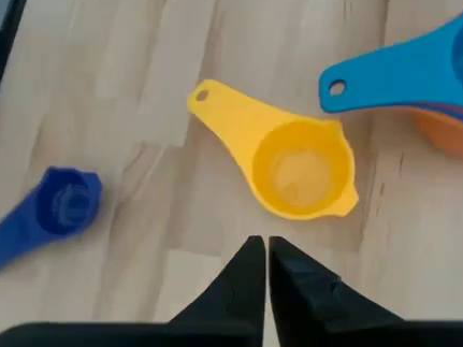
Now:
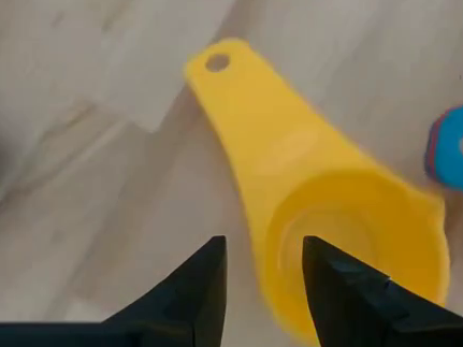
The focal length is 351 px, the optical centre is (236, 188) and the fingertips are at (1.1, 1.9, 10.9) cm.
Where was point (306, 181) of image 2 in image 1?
[264, 138]
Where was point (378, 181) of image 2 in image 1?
[300, 124]
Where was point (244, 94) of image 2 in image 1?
[220, 106]
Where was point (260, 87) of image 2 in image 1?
[227, 100]
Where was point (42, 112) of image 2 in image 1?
[119, 157]
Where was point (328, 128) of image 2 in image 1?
[268, 107]
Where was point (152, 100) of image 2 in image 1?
[175, 129]
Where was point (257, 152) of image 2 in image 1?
[235, 133]
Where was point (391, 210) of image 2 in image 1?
[317, 137]
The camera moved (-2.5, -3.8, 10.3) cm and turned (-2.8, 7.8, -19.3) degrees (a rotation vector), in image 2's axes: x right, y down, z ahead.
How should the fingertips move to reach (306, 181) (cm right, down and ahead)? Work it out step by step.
Match in image 1: (264, 138)
Lens distortion: small
Without the rotation = (264, 138) rotated by (2.8, -7.8, 19.3) degrees = (235, 125)
Parallax in x = 235 - 306 = -71 px
Pixels from centre = 235 - 236 = -1 px
Depth = (focal length * move right - pixels from centre * move ahead) / parallax = (351 * (-2.5) - (-1) * 10.3) / (-71) = (-877.5 - (-10.3)) / (-71) = -867.2 / (-71) = 12.2 cm
Right of the camera = (x - centre x) * depth / focal length = (306 - 236) * 12.2 / 351 = 2.4 cm
Down from the camera = (y - centre y) * depth / focal length = (181 - 188) * 12.2 / 351 = -0.2 cm
From the fingertips = (right, down, depth) - fingertips = (2.4, -0.2, 12.2) - (1.1, 1.9, 10.9) = (1.3, -2.1, 1.3) cm
Is that point where the fingertips would close? no
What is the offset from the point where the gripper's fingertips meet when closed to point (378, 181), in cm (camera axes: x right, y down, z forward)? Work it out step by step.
Match in image 1: (300, 124)
Lens distortion: small
Without the rotation = (300, 124) rotated by (2.8, -7.8, 19.3) degrees = (273, 124)
Parallax in x = 273 - 378 = -105 px
Pixels from centre = 273 - 236 = 37 px
Depth = (focal length * move right - pixels from centre * move ahead) / parallax = (351 * (-2.5) - 37 * 10.3) / (-105) = (-877.5 - 381.1) / (-105) = -1258.6 / (-105) = 12.0 cm
Right of the camera = (x - centre x) * depth / focal length = (378 - 236) * 12.0 / 351 = 4.9 cm
Down from the camera = (y - centre y) * depth / focal length = (181 - 188) * 12.0 / 351 = -0.2 cm
From the fingertips = (right, down, depth) - fingertips = (4.9, -0.2, 12.0) - (1.1, 1.9, 10.9) = (3.8, -2.1, 1.1) cm
Is that point where the fingertips would close? no
